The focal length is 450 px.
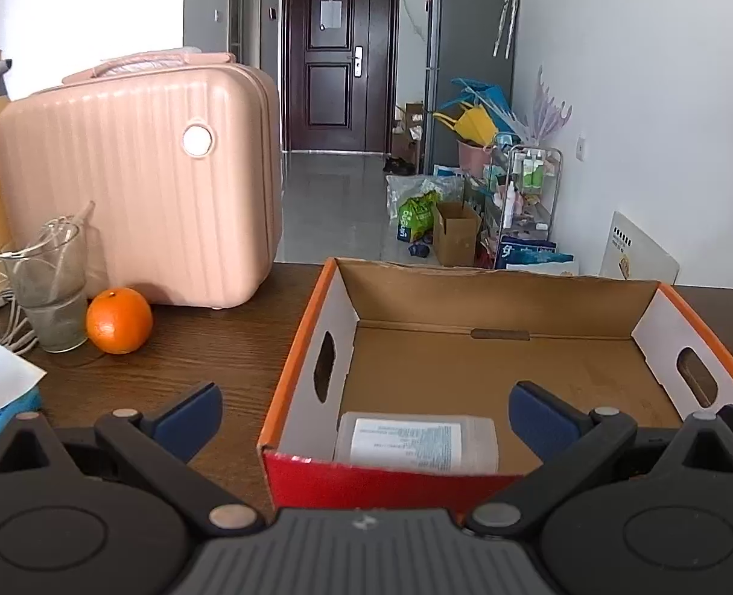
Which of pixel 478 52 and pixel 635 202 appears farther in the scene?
pixel 478 52

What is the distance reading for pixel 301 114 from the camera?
4.392 meters

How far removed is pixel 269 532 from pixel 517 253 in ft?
6.117

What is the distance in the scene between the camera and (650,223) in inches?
44.60

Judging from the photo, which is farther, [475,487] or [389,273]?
[389,273]

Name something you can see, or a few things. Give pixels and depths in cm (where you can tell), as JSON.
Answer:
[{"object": "glass", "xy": [51, 289]}, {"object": "pink case", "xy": [140, 187], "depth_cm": 36.2}, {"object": "white label", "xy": [418, 443], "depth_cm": 21.9}, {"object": "open cardboard box", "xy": [496, 295], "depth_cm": 40.2}]

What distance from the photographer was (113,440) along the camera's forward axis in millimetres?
79

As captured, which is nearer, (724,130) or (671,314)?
(671,314)

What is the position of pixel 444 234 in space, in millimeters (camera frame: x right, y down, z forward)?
(387, -313, 2212)

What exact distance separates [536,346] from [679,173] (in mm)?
968

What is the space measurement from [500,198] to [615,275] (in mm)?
808

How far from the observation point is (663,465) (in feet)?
0.223

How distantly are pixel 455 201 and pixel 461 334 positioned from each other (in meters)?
2.234

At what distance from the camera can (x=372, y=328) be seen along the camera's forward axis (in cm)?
42.5

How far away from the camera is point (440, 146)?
2811mm

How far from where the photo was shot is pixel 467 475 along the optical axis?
0.645ft

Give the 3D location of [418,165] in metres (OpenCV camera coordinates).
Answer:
(0.409, -1.023, 3.393)

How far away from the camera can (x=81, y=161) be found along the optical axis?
13.58 inches
